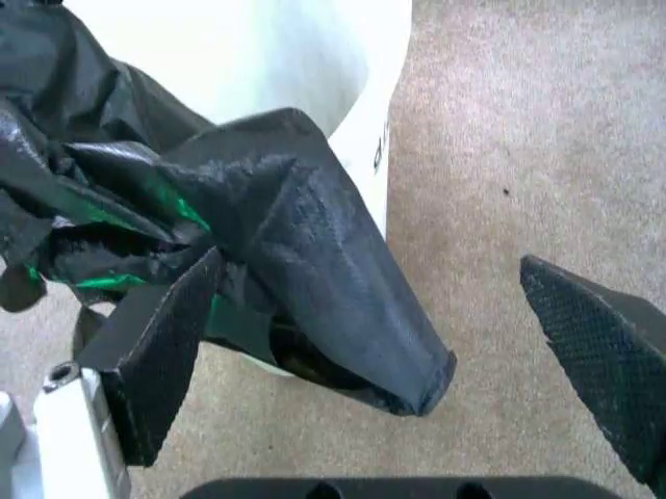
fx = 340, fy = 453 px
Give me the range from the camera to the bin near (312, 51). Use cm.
30.6 cm, roughly.
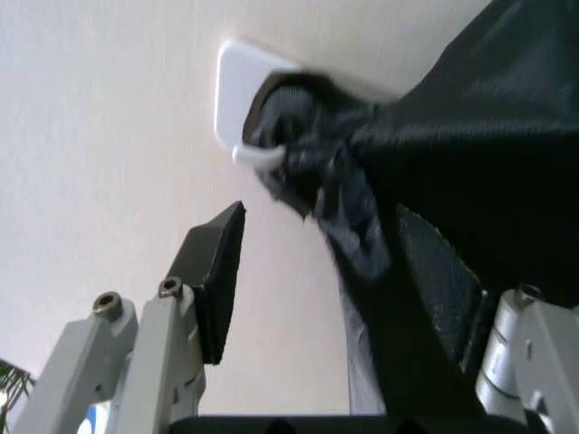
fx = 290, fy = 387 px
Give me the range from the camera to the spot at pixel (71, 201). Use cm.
26.2 cm, roughly.
